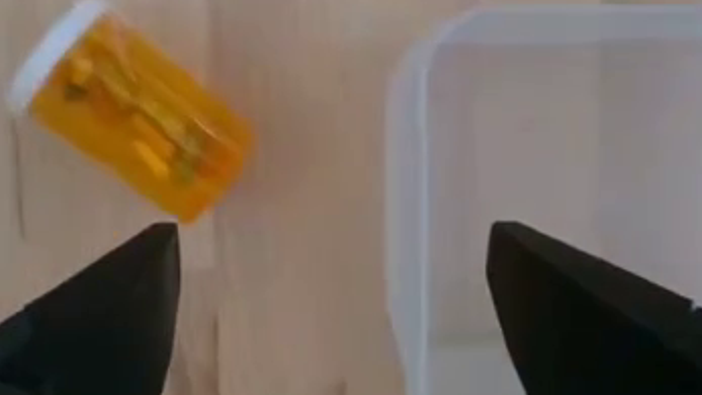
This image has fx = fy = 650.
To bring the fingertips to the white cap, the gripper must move 64 mm left, 25 mm up and 93 mm forward.
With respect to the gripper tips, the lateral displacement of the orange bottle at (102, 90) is 60 mm left.
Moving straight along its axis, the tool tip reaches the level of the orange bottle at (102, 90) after 86 mm.
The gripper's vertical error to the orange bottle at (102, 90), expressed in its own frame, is 4 mm up.
